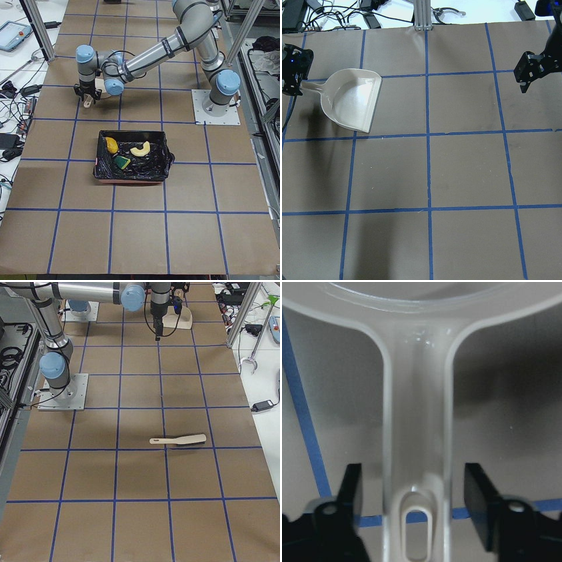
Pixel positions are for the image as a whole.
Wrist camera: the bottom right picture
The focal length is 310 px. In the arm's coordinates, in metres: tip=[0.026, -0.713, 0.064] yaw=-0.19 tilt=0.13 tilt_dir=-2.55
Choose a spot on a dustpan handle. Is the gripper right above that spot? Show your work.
Dustpan handle: at (417, 408)
Going straight down, the gripper lands at: (415, 469)
Gap right in the picture ~ 0.000 m
Gap up in the picture ~ 0.031 m
Picture right, in the arm's axes = (cos(yaw), sin(yaw)) = (cos(-0.19), sin(-0.19)) = (0.982, -0.189)
Picture up, in the arm's axes = (-sin(yaw), cos(yaw)) = (0.189, 0.982)
Move = gap right * picture right + gap up * picture up = 0.000 * (0.982, -0.189) + 0.031 * (0.189, 0.982) = (0.006, 0.030) m
Goal = tip + move = (0.026, -0.713) + (0.006, 0.030) = (0.032, -0.683) m
Length of the move = sqrt(0.006**2 + 0.030**2) = 0.031 m
Lined up (within 0.02 m)? 0.031 >= 0.02, so no
